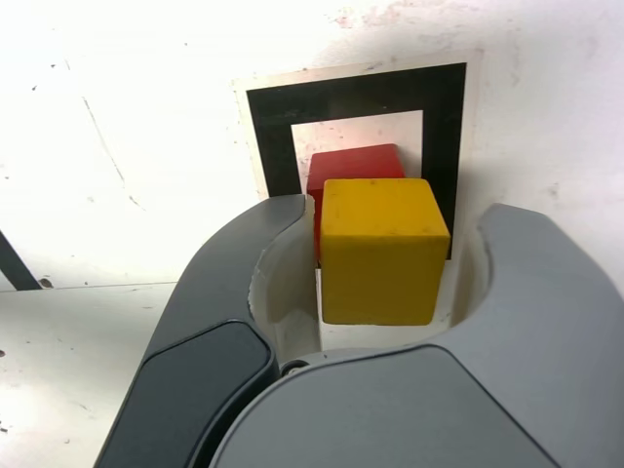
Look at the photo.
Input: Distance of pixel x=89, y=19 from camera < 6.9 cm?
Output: No.
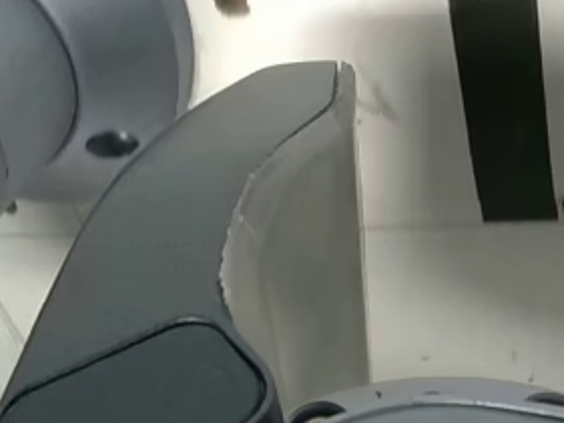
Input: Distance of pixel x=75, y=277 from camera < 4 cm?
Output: No.
